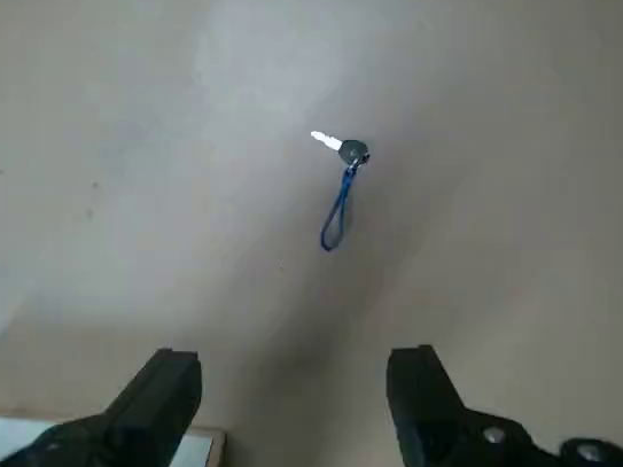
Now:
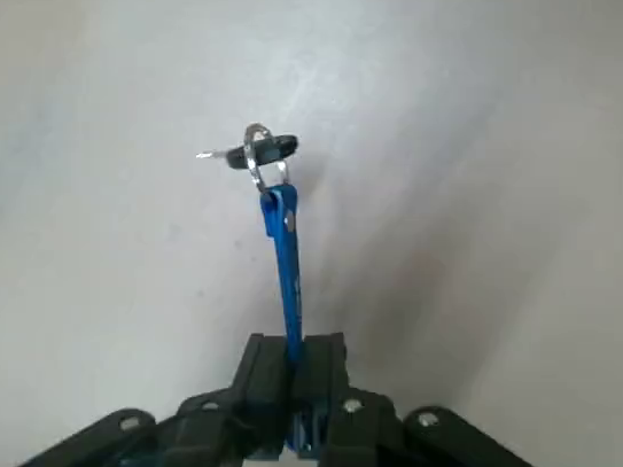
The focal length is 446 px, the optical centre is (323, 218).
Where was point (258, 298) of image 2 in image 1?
[267, 244]
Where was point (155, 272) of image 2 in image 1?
[211, 221]
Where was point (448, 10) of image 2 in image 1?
[395, 108]
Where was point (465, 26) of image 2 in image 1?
[402, 118]
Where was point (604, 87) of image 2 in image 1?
[468, 162]
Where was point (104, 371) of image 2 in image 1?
[173, 271]
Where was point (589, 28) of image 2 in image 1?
[466, 130]
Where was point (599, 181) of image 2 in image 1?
[457, 210]
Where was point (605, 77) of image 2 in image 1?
[469, 157]
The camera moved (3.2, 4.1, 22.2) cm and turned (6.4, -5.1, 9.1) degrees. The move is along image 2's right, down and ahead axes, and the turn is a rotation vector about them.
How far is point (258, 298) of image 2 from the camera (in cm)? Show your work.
In image 1: (267, 244)
Lens distortion: small
Corrected for the turn = (267, 244) rotated by (-6.4, 5.1, -9.1) degrees = (315, 299)
Shift in x = 315 − 258 = 57 px
Pixels from centre = 315 − 323 = -8 px
Depth = (focal length × move right − pixels from centre × move ahead) ÷ shift = (446 × 3.2 − (-8) × 22.2) ÷ 57 = (1427.2 − (-177.6)) ÷ 57 = 1604.8 ÷ 57 = 28.2 cm
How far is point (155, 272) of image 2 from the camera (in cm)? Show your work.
In image 1: (211, 221)
Lens distortion: small
Corrected for the turn = (211, 221) rotated by (-6.4, 5.1, -9.1) degrees = (257, 285)
Shift in x = 257 − 155 = 102 px
Pixels from centre = 257 − 323 = -66 px
Depth = (focal length × move right − pixels from centre × move ahead) ÷ shift = (446 × 3.2 − (-66) × 22.2) ÷ 102 = (1427.2 − (-1465.2)) ÷ 102 = 2892.4 ÷ 102 = 28.4 cm
